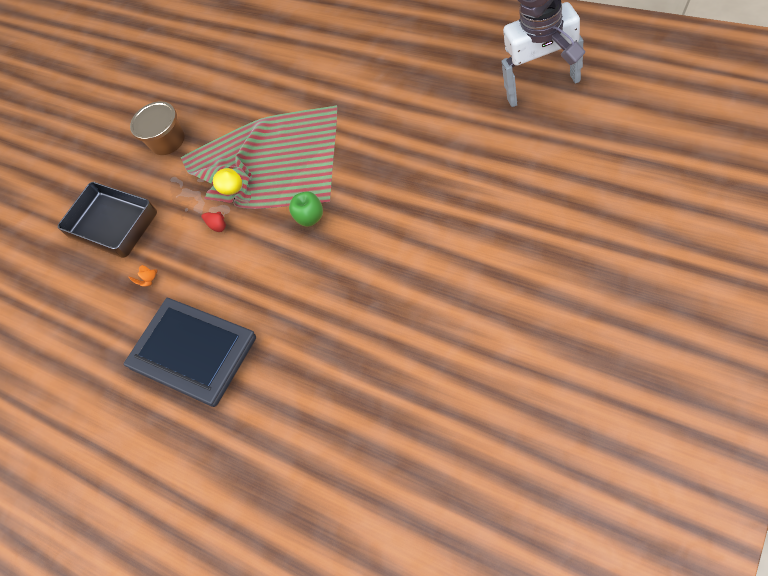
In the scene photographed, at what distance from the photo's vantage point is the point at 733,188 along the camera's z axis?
1.075m

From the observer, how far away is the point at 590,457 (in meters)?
0.931

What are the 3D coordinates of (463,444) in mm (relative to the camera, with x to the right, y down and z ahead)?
(108, 214, 975)

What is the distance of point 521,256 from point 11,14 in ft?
4.601

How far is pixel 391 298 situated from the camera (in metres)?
1.110

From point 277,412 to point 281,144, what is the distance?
1.703 ft

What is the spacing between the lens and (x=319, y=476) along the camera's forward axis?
99.7cm

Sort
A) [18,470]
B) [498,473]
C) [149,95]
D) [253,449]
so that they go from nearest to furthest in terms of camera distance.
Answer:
[498,473] < [253,449] < [18,470] < [149,95]

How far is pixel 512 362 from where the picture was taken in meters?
1.017

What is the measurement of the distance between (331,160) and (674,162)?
570 millimetres

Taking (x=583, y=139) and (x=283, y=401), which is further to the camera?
(x=583, y=139)

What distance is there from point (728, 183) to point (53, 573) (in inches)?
44.88

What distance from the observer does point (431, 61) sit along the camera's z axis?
133.8 cm

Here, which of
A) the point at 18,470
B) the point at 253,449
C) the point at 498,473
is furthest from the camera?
the point at 18,470

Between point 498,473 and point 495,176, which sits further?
point 495,176

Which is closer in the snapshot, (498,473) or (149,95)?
(498,473)

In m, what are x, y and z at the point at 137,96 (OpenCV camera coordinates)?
(-0.507, -0.394, 1.469)

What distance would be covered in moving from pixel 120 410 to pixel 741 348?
2.992 feet

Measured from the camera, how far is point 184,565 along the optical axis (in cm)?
97.7

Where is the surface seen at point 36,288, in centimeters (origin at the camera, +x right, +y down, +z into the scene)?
(-62.1, 0.1, 127.6)

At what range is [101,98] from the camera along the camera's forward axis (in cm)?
149.1

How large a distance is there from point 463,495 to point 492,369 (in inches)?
7.16

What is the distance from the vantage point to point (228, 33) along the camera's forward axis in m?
1.504
